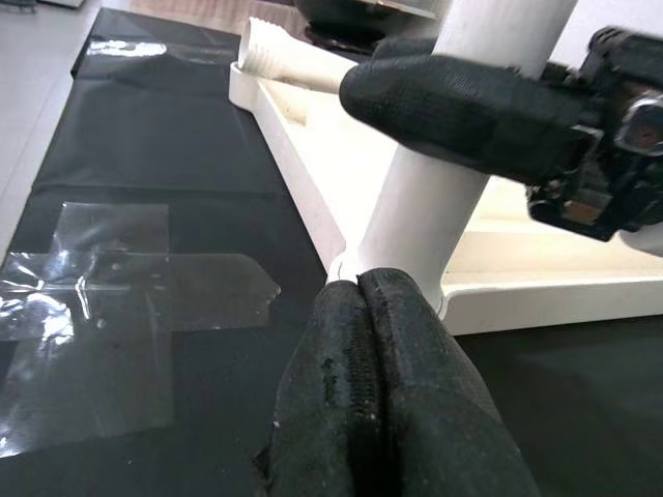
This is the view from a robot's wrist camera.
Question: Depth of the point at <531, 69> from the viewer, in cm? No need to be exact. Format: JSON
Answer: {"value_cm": 12}

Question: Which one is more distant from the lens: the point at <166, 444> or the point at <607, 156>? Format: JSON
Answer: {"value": "point at <166, 444>"}

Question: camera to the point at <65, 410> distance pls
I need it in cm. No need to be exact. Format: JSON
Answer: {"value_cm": 17}

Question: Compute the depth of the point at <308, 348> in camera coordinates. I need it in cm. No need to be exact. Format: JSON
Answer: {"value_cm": 7}

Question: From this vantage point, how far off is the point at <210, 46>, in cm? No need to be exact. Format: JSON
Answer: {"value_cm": 59}

